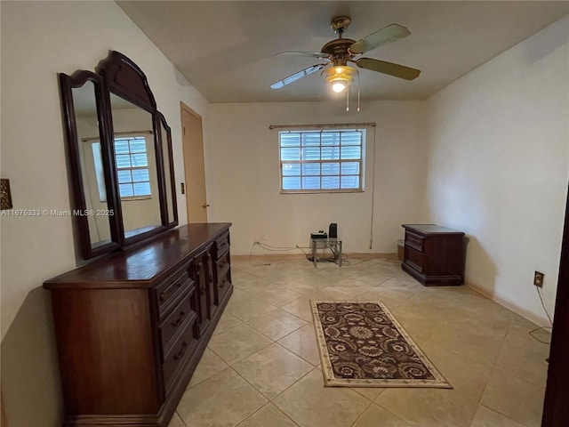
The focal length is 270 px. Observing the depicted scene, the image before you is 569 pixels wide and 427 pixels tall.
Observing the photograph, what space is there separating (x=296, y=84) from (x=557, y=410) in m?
3.36

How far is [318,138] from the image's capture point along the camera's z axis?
13.7 ft

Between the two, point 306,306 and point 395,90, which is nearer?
point 306,306

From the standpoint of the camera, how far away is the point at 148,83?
220 cm

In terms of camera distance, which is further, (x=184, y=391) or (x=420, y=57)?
(x=420, y=57)

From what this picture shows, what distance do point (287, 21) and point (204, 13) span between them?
59 cm

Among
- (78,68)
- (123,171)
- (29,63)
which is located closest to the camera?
(29,63)

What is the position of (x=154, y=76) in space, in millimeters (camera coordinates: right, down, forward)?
(-1119, -1173, 2285)

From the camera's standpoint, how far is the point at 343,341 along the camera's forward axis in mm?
2057

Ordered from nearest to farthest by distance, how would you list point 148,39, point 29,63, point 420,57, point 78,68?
point 29,63, point 78,68, point 148,39, point 420,57

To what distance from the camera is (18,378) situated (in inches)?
43.3

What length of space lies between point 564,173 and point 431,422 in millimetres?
2063

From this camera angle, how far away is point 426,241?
3.17 meters

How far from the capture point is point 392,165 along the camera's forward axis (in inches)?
162

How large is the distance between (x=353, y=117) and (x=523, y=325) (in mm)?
3148

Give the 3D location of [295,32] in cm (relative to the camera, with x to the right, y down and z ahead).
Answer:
(9, -143, 211)

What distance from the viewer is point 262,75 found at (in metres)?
2.94

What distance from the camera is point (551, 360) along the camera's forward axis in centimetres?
111

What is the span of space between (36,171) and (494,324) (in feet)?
10.8

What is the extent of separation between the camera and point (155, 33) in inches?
82.2

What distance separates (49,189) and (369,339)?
2237mm

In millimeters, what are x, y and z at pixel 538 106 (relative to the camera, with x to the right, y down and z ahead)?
(2122, -896, 2223)

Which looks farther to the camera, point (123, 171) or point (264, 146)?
point (264, 146)
